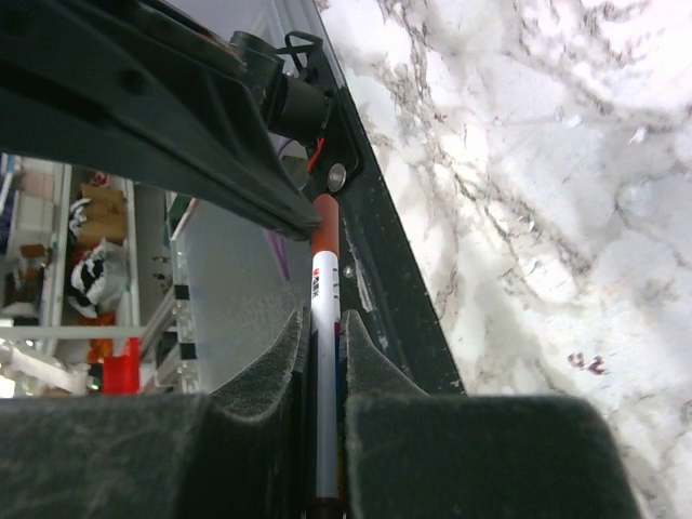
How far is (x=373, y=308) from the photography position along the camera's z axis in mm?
390

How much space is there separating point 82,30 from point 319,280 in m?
0.106

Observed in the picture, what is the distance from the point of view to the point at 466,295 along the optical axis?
12.41 inches

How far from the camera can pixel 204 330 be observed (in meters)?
0.717

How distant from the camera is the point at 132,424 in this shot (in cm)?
3.3

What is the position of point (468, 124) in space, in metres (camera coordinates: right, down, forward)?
(0.092, -0.107, 0.327)

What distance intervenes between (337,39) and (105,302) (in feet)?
6.357

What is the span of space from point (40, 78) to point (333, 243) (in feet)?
0.364

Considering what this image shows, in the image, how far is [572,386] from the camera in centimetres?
25.1

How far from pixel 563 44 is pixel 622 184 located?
0.104 metres

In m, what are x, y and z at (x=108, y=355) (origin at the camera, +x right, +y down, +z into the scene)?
(-1.138, 0.438, 1.986)

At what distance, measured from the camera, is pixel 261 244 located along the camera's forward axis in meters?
0.578

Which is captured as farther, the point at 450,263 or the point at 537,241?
the point at 450,263

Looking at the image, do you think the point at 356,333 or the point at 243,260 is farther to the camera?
the point at 243,260

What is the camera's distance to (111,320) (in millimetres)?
2037

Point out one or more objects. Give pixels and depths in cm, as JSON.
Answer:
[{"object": "marker", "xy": [324, 283], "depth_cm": 15.5}]

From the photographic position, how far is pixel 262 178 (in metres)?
0.164

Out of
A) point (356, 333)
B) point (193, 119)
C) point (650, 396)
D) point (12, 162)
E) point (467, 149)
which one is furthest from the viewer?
point (12, 162)
